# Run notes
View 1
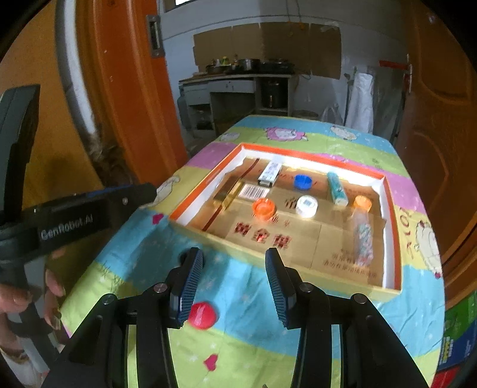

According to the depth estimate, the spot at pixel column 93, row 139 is 0.25 m from the camera.
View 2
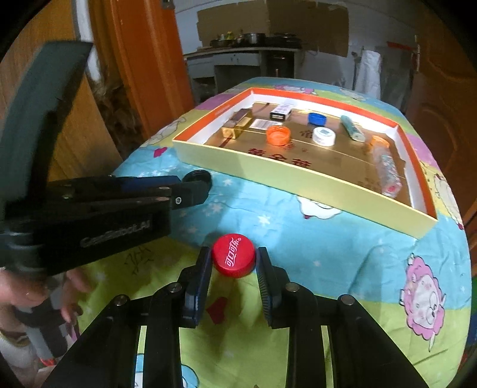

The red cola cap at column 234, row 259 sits 0.12 m from the camera.
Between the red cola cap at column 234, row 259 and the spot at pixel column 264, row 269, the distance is 0.03 m.
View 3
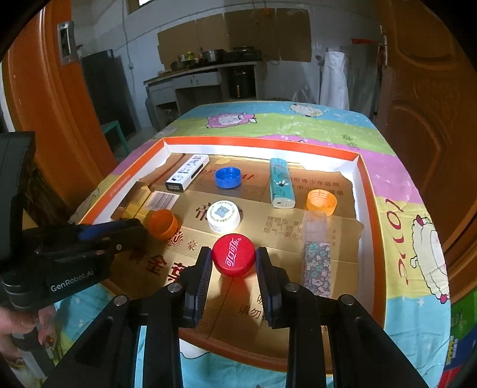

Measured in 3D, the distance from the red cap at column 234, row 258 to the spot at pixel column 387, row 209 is 0.19 m.
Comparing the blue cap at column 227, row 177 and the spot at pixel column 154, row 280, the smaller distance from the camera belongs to the spot at pixel column 154, row 280.
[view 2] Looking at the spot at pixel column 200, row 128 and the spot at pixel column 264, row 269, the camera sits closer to the spot at pixel column 264, row 269.
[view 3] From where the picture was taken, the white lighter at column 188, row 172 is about 0.22 m away.
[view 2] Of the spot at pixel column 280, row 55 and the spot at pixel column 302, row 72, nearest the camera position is the spot at pixel column 280, row 55.
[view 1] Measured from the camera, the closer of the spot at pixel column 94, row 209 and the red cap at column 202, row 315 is the spot at pixel column 94, row 209.
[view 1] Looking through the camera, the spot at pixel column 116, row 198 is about 0.12 m away.
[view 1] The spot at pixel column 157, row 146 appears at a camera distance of 0.32 m.
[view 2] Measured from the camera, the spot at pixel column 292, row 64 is 1.28 m away.
